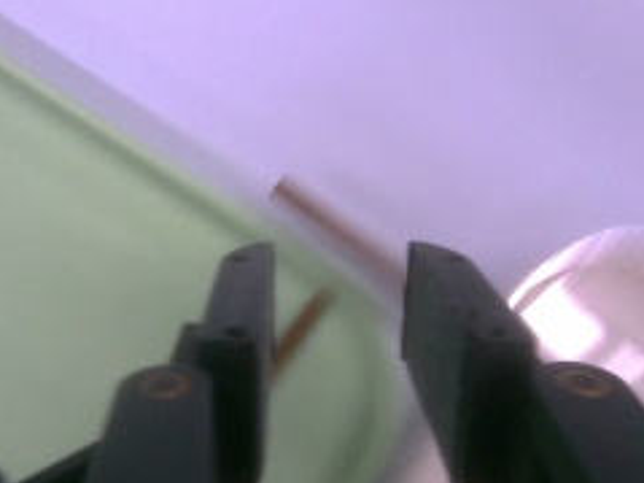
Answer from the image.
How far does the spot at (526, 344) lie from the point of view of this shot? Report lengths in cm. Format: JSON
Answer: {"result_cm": 7.1}
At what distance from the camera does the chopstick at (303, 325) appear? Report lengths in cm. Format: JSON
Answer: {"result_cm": 14.2}
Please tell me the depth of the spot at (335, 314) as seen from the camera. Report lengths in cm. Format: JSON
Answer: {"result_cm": 14.3}
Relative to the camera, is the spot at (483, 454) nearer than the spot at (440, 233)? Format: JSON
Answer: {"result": true}
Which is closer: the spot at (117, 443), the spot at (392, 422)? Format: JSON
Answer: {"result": "spot at (117, 443)"}
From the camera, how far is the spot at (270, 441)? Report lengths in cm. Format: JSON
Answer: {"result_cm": 14.1}
